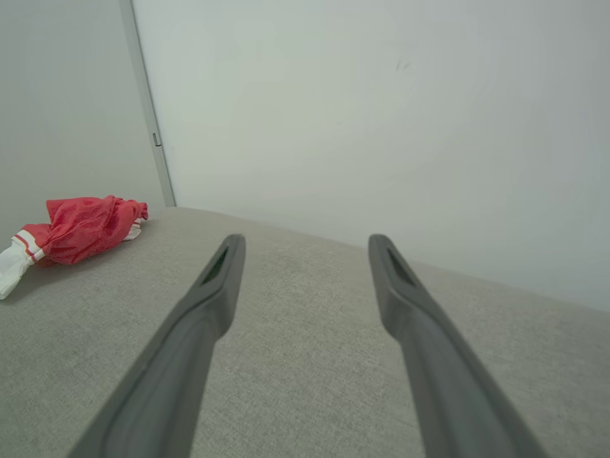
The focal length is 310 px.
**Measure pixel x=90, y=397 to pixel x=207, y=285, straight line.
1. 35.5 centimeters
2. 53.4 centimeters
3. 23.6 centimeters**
3. 23.6 centimeters

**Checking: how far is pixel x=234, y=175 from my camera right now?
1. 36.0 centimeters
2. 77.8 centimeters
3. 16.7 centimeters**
2. 77.8 centimeters

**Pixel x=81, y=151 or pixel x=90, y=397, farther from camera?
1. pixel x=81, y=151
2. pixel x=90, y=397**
1. pixel x=81, y=151

